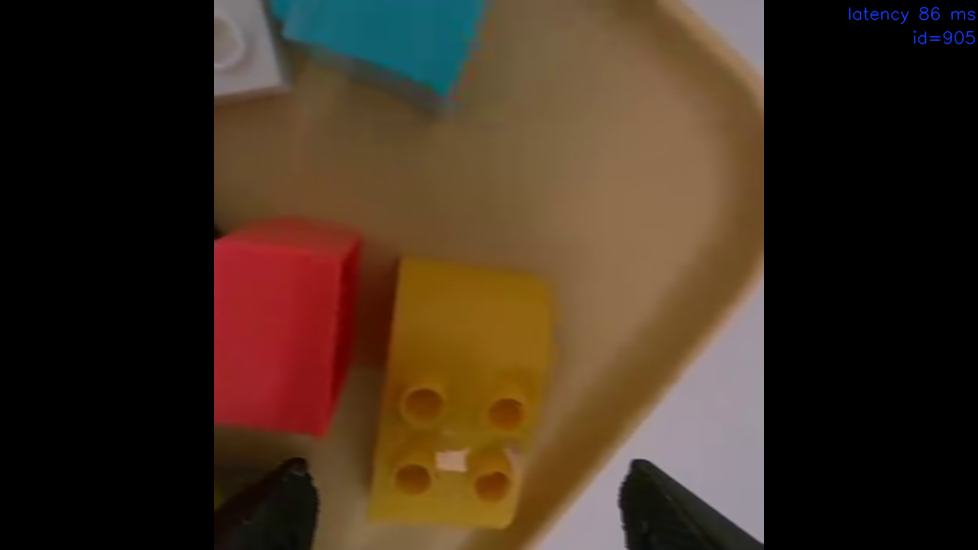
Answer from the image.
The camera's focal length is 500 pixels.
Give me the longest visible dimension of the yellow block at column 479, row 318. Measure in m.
Approximately 0.056 meters
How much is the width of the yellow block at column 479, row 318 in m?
Approximately 0.030 meters
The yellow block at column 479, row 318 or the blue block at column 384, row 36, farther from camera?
The yellow block
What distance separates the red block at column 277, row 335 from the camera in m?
Approximately 0.080 meters
